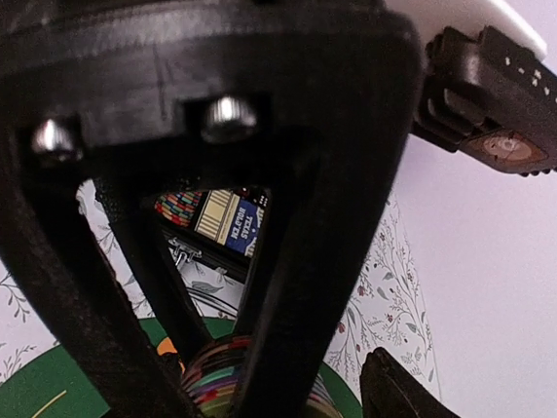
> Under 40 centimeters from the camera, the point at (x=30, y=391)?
Yep
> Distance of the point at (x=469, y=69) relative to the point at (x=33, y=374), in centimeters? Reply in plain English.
Straight-line distance, the point at (x=33, y=374) to the point at (x=469, y=69): 32 centimeters.
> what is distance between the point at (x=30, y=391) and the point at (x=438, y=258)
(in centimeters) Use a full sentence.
The distance from the point at (x=30, y=391) to the point at (x=438, y=258) is 60 centimeters.
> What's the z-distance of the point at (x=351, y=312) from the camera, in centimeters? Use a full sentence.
The camera sees the point at (x=351, y=312) at a depth of 43 centimeters.
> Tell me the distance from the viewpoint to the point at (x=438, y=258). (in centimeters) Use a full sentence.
The point at (x=438, y=258) has a depth from the camera of 54 centimeters.
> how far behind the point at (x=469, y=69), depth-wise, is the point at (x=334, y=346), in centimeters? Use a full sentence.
The difference in camera distance, the point at (x=334, y=346) minus the point at (x=469, y=69), is 33 centimeters.
